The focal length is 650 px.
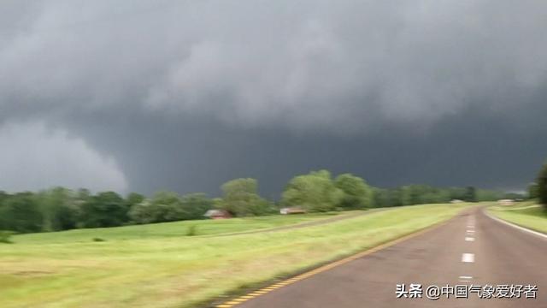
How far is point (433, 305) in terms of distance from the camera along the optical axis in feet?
35.9

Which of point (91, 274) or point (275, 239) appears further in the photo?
point (275, 239)

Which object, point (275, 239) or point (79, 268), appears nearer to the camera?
point (79, 268)

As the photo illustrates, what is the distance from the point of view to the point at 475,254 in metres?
21.7

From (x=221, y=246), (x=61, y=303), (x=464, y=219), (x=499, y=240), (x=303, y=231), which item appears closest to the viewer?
(x=61, y=303)

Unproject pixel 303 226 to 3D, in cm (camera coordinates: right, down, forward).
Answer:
(344, 819, 7362)

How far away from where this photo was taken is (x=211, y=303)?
38.1 ft

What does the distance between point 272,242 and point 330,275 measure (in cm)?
2422

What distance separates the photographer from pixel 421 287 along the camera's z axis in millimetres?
13148

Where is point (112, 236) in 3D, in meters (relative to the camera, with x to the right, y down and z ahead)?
(-19.58, 10.03, 78.94)

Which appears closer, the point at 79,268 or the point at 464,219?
the point at 79,268

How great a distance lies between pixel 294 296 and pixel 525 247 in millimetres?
16087

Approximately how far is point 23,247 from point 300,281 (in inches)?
1031

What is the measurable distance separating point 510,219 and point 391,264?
56.6 meters

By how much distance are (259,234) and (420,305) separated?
139 feet

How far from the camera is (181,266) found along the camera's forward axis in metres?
20.1

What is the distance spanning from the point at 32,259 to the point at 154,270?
9.40 metres

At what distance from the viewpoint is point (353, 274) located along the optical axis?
1580cm

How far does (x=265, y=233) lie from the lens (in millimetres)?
54031

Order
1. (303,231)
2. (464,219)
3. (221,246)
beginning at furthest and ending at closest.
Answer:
(464,219) → (303,231) → (221,246)

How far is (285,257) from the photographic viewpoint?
21.0 m

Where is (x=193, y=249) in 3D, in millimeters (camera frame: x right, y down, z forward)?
(-4392, 5237, 35688)

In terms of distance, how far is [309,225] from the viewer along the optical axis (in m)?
75.4
